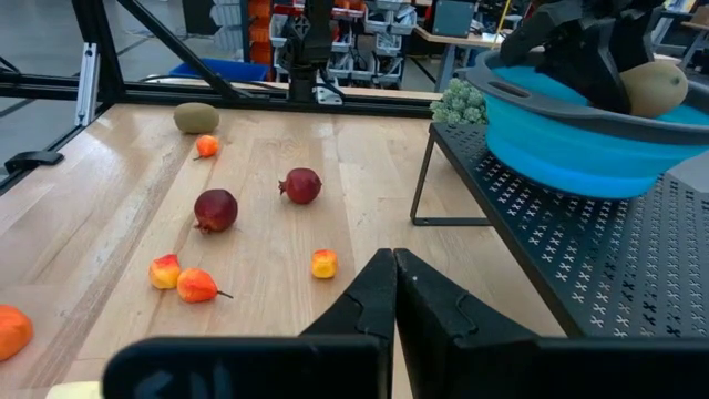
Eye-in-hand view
Checking: how far is point (54, 114) from my camera right now? Answer in inches. A rough figure will do. 26 inches.
If you stretched a string from point (90, 134) straight to point (358, 73), how long would it be? Answer in inches. A rough figure will do. It's about 76 inches.
Depth to point (459, 166), please. Answer in inches. A rough figure will do. 13 inches from the camera.
